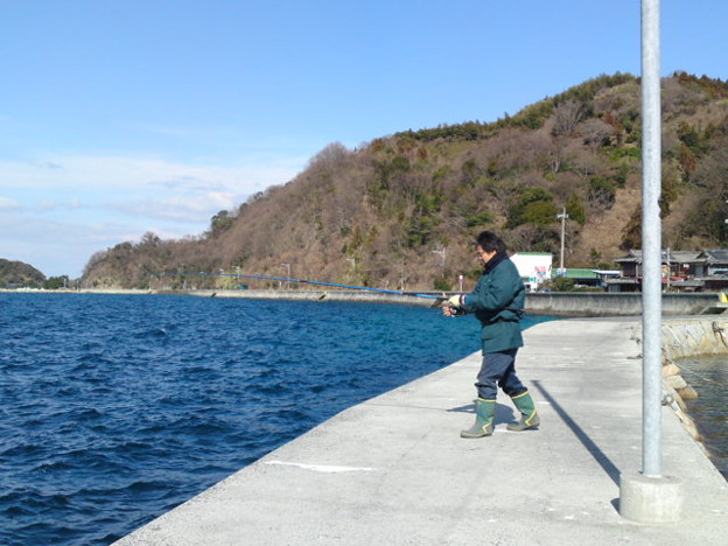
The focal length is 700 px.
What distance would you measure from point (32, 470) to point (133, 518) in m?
2.48

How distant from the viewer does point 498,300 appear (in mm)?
6246

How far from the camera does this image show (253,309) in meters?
69.2

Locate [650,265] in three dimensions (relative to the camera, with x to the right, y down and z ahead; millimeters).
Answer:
(1756, -46, 4305)

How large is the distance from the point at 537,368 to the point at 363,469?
715 centimetres

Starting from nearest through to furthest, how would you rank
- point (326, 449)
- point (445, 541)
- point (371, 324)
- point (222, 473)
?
point (445, 541), point (326, 449), point (222, 473), point (371, 324)

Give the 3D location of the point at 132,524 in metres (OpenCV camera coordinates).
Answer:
(-2.23, 2.42, 6.75)

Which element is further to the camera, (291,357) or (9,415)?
(291,357)

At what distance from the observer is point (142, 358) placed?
2153 cm

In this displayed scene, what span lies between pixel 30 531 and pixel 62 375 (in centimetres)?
1181

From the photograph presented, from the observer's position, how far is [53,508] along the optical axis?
729 cm

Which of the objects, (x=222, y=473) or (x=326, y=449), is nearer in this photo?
(x=326, y=449)

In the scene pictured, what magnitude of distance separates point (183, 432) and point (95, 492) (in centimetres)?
289

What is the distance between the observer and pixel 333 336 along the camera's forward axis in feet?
98.5

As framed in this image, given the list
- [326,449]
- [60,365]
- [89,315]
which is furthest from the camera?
[89,315]

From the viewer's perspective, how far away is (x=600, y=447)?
602cm

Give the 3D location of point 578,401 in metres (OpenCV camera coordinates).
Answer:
(2.56, 1.54, 8.38)

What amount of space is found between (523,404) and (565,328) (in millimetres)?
15501

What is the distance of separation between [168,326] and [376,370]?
2340 cm

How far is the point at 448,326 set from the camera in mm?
41469

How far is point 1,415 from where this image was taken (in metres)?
12.2

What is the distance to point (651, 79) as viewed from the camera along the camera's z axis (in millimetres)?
4352

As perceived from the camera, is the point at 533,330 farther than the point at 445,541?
Yes
